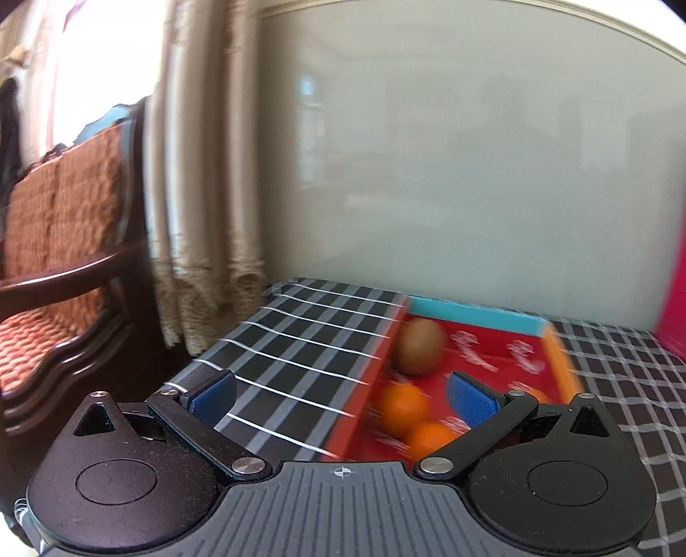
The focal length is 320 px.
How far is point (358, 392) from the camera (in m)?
0.207
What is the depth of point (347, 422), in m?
0.181
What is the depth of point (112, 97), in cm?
76.7
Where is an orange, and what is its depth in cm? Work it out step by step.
Position in the image: (403, 405)
Opposite edges: (379, 423), (422, 391)
Apparent span = √((422 - 379)² + (423 - 391)²) = 54 px
Real span ≈ 3.9 cm
Distance = focal length × real span / apparent span = 320 × 3.9 / 54 = 23.1 cm
